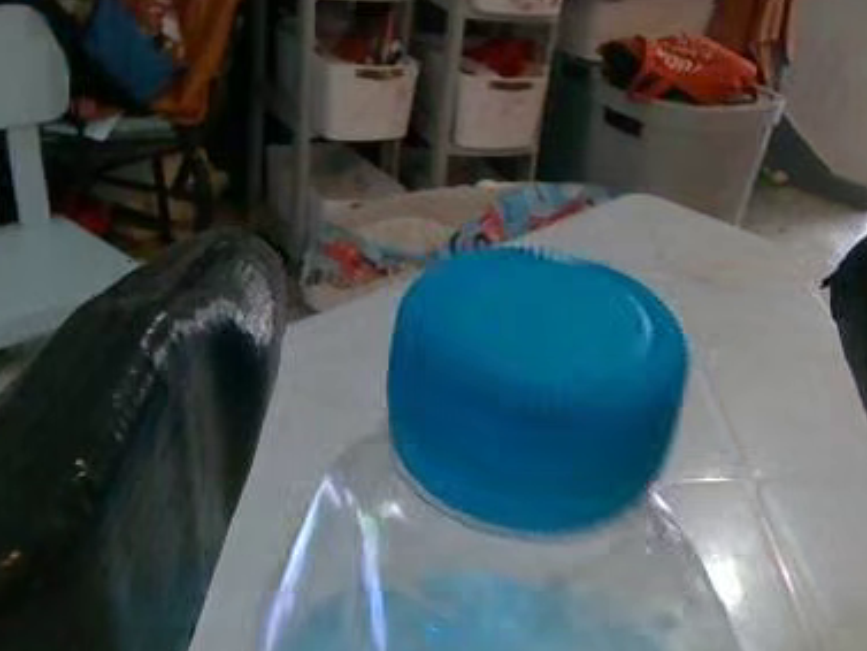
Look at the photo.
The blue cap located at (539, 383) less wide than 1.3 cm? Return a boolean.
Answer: False
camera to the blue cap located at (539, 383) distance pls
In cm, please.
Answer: 7.7
